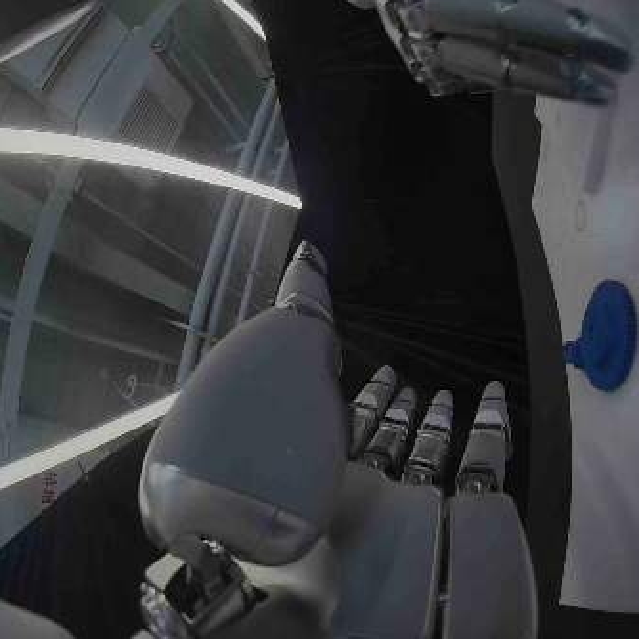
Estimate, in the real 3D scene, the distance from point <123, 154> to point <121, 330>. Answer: Estimated: 120.1 cm.
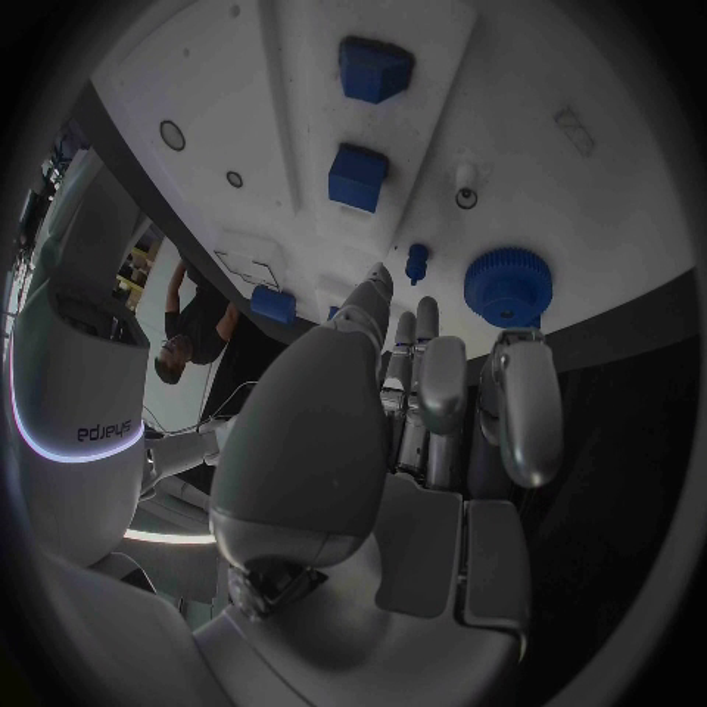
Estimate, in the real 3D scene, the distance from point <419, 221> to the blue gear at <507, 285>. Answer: Estimated: 6.1 cm.
